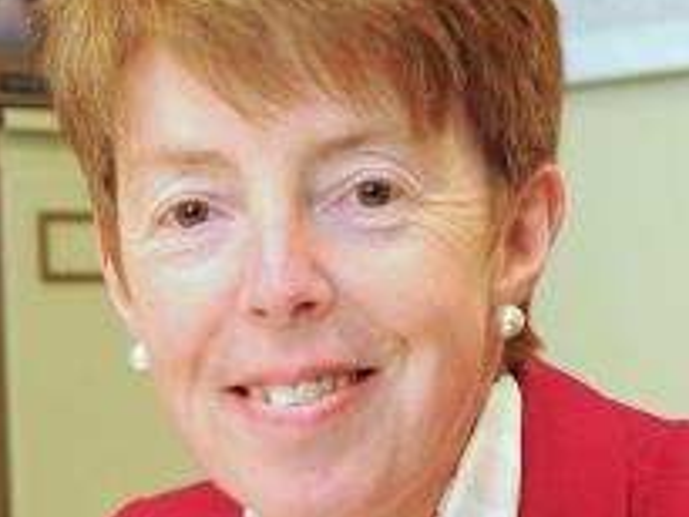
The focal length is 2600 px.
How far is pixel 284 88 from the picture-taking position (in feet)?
3.89

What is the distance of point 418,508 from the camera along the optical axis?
1.29 metres

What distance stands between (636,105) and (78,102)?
100cm

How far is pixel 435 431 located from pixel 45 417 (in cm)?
91

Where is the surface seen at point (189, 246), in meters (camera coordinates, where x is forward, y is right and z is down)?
(1.23, -0.07, -0.01)

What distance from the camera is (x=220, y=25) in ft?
3.93

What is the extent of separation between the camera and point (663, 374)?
221 cm

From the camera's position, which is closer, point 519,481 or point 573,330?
point 519,481

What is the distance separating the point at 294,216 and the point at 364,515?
160 mm

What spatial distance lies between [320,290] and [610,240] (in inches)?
43.2

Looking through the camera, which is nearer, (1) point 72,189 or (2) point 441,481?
(2) point 441,481

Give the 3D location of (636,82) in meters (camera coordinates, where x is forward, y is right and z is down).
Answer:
(2.22, 0.25, -0.15)

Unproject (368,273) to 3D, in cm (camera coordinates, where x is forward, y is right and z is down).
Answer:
(119, 1, 1)

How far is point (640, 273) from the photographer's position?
7.31ft

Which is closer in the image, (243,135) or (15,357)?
(243,135)

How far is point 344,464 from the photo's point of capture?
1.23 meters

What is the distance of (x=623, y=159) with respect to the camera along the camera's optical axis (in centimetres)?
224

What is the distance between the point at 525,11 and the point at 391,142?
0.10 meters

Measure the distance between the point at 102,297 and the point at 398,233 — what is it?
3.20 feet

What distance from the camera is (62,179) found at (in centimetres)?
211

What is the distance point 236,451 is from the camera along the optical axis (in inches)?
49.2
